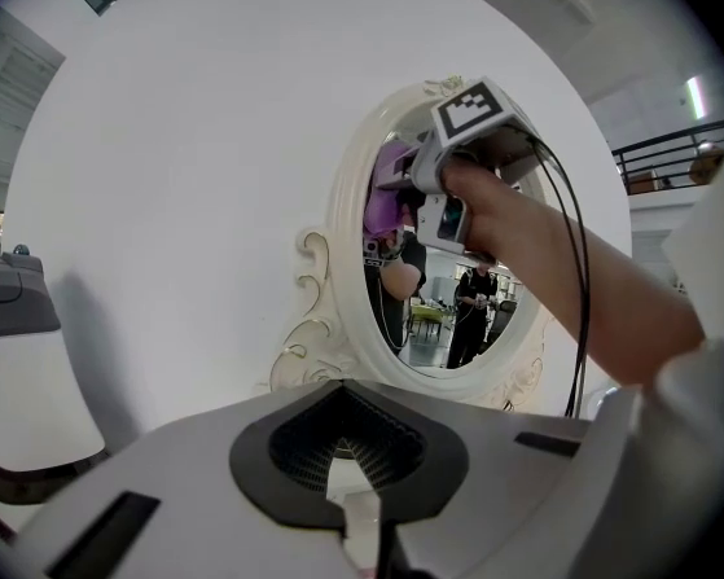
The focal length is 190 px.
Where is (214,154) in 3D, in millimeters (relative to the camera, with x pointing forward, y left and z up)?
(224, 231, 218)

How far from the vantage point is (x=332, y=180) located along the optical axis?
0.262 meters

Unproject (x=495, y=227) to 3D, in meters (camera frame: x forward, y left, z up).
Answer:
(0.151, -0.116, 0.053)

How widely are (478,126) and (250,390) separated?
42.8 cm

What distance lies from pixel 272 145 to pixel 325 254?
0.627 feet

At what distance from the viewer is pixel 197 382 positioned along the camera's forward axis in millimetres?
253

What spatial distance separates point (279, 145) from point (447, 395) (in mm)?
522

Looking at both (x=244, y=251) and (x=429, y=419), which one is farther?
(x=244, y=251)

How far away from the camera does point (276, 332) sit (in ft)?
0.895

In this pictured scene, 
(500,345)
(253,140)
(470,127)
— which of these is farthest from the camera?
(500,345)

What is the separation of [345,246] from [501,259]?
193 millimetres

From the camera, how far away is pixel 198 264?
24.1cm

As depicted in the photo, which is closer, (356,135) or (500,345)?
(356,135)

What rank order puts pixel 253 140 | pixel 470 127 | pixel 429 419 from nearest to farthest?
pixel 429 419, pixel 470 127, pixel 253 140

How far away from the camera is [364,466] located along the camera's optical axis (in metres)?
0.088

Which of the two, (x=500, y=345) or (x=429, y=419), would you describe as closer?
(x=429, y=419)

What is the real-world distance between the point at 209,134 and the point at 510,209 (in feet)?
1.414

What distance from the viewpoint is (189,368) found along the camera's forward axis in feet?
0.815

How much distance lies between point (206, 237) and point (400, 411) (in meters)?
0.327

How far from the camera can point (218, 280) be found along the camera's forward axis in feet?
0.815

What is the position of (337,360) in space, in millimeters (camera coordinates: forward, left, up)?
(295, 37, -112)

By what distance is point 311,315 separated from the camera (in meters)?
0.282

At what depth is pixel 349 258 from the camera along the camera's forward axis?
0.278 metres
